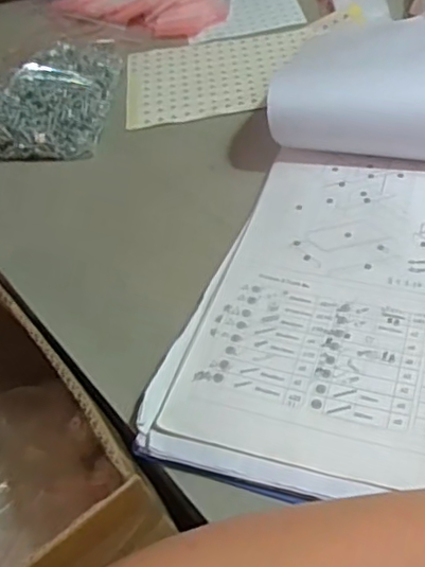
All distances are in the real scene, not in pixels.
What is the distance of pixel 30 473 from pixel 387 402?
0.947 ft

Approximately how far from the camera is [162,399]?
1.237ft

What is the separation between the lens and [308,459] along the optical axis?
34.0 cm

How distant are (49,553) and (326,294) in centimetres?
21.0

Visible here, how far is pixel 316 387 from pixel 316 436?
0.031 meters

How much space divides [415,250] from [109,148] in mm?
274

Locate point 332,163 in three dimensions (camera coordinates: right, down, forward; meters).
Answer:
(0.093, -0.092, 0.475)

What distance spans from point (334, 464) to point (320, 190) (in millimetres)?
208

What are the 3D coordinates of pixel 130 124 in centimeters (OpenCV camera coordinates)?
(-6.8, -13.9, 56.1)

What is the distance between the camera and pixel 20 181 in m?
0.519

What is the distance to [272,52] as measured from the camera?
1.975 feet

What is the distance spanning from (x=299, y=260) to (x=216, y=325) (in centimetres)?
7.4

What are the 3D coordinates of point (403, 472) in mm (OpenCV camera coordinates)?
(100, 98, 324)

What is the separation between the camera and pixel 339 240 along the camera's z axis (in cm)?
43.1

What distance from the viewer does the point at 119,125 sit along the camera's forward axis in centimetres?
56.1

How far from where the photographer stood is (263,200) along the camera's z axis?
467mm

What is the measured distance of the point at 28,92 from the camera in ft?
1.802

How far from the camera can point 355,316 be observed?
1.283 feet

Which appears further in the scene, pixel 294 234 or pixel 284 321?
pixel 294 234
